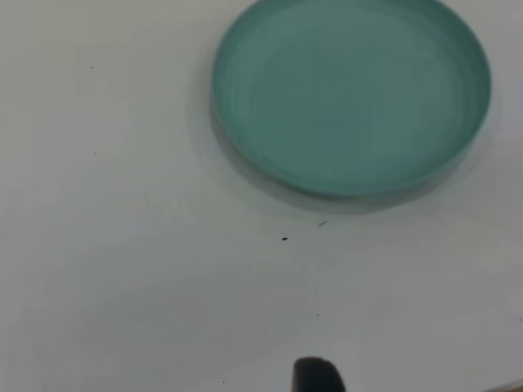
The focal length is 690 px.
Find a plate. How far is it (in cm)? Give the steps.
Position in the image: (352, 83)
Edges: (212, 86), (490, 86)
Span in the image = 490 - 212 = 278 px
True span ~ 20.0 cm
Depth = focal length * true span / span in the image = 690 * 20.0 / 278 = 49.6 cm
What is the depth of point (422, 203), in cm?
47.6
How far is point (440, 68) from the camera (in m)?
0.52
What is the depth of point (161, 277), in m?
0.47
